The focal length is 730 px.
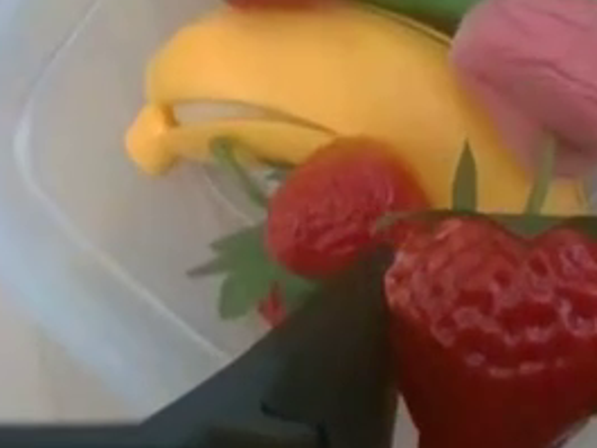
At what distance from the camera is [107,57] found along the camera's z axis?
0.570 feet

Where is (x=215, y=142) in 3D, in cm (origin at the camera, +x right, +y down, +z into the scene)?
(-1.5, -1.5, 14.0)

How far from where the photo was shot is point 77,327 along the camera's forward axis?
0.575ft

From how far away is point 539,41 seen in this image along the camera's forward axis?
0.361 feet

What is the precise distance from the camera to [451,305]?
0.082 meters

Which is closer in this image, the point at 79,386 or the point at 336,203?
the point at 336,203

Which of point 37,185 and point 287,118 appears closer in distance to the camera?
point 287,118

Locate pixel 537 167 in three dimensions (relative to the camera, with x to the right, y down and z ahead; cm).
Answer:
(4.0, -0.9, 11.7)

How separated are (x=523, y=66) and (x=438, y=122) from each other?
0.056 ft

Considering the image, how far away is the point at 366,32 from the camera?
0.402ft

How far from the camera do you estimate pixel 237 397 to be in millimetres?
65

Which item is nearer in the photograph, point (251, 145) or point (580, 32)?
point (580, 32)

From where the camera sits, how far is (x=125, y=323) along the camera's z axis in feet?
0.567

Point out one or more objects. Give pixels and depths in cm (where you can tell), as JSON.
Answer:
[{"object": "banana", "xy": [321, 93], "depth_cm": 12.4}, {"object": "clear tub", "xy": [50, 70]}, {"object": "strawberry", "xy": [510, 327], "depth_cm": 8.0}]

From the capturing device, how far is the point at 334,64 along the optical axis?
0.404 ft

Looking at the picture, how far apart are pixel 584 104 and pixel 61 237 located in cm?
12.0
